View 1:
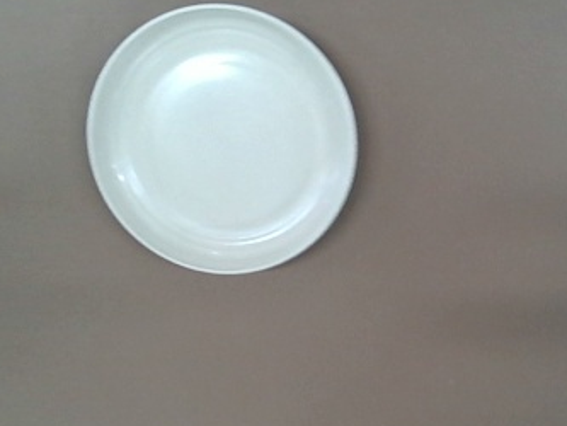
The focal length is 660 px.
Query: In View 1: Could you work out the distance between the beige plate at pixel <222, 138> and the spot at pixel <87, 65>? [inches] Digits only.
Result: 4.5
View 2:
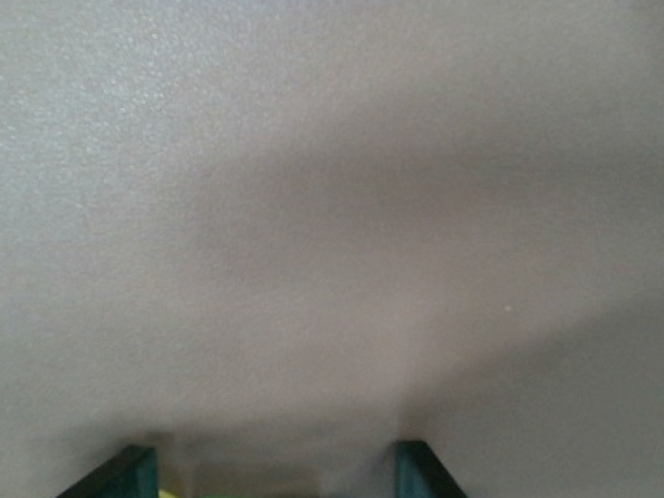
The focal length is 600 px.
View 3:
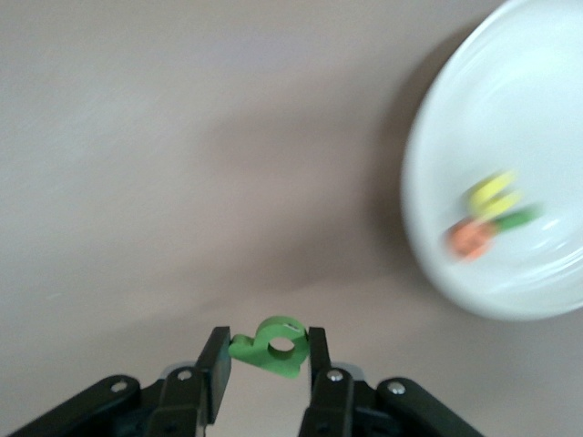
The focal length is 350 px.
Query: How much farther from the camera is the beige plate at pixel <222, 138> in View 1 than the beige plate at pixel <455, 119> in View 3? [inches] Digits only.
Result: 12.0
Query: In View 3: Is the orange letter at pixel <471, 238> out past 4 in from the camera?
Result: Yes.
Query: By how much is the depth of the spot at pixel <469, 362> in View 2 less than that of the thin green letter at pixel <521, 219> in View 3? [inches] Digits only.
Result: 3.6
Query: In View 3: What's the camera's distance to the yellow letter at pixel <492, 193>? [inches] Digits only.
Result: 8.8
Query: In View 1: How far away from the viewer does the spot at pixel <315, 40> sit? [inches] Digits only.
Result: 19.4
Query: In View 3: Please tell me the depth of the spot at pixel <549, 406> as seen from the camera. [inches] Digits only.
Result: 11.4
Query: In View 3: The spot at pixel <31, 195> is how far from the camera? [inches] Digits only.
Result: 7.8
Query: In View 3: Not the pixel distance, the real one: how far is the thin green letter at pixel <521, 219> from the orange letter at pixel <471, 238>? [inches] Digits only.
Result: 1.6
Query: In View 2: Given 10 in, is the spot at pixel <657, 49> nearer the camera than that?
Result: Yes.
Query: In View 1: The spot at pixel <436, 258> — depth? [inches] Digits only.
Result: 20.5
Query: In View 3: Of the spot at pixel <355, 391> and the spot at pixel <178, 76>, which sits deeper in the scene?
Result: spot at pixel <178, 76>
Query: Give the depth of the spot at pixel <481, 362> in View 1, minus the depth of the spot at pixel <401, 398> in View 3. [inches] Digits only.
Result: 17.1
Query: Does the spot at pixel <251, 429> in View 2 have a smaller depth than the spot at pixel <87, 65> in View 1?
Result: Yes.
